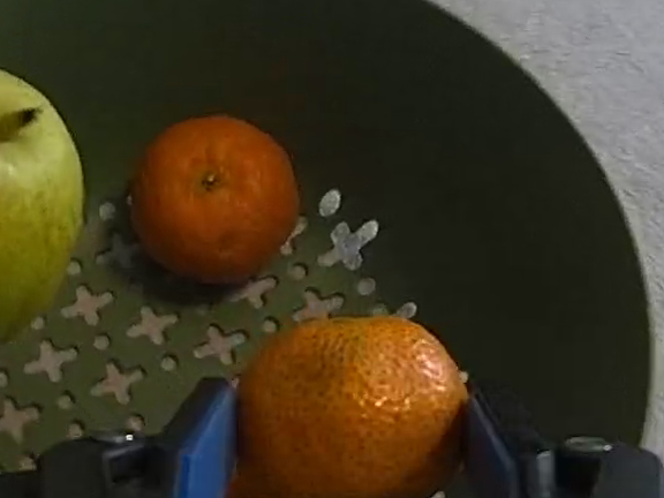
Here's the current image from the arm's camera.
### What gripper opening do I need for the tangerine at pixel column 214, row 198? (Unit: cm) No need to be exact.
Just about 5 cm.

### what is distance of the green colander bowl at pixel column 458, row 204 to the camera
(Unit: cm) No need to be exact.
Around 23 cm.

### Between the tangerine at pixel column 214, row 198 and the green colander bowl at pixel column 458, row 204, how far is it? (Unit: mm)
They're about 65 mm apart.

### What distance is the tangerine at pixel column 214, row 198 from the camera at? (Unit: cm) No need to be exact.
Looks like 23 cm.

